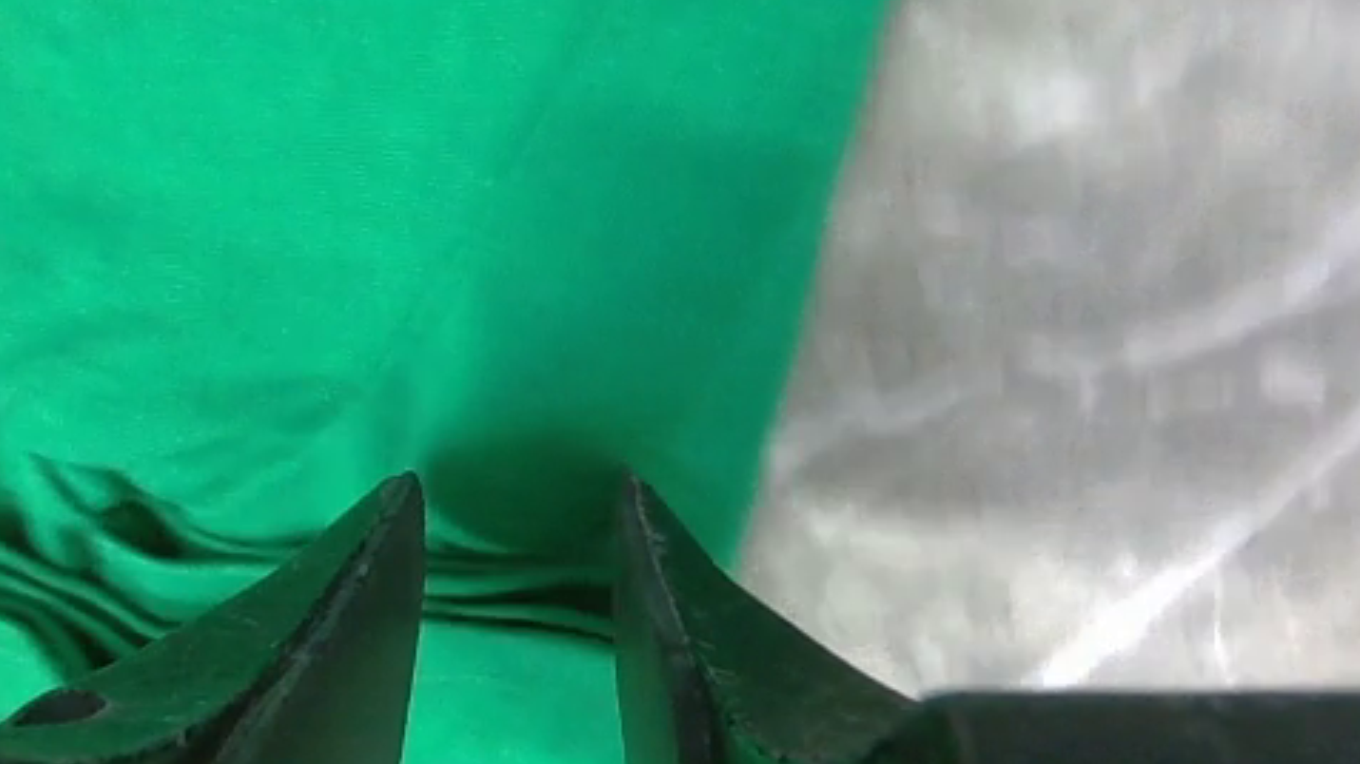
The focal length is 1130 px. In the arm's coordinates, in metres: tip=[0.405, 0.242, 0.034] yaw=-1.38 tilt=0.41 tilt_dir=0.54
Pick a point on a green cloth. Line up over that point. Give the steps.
Green cloth: pixel (183, 112)
Going straight down, the gripper lands at: (531, 448)
Offset right in the image ~ -0.047 m
Offset up in the image ~ 0.046 m
Image right, in the arm's axes = (cos(yaw), sin(yaw)) = (cos(-1.38), sin(-1.38)) = (0.190, -0.982)
Image up, in the arm's axes = (-sin(yaw), cos(yaw)) = (0.982, 0.190)
Move = offset right * image right + offset up * image up = -0.047 * (0.190, -0.982) + 0.046 * (0.982, 0.190) = (0.036, 0.055) m
Goal = tip + move = (0.405, 0.242) + (0.036, 0.055) = (0.441, 0.297) m
Distance to move = sqrt(0.036**2 + 0.055**2) = 0.066 m
Lined up to begin with (within 0.02 m)? 0.066 >= 0.02, so no
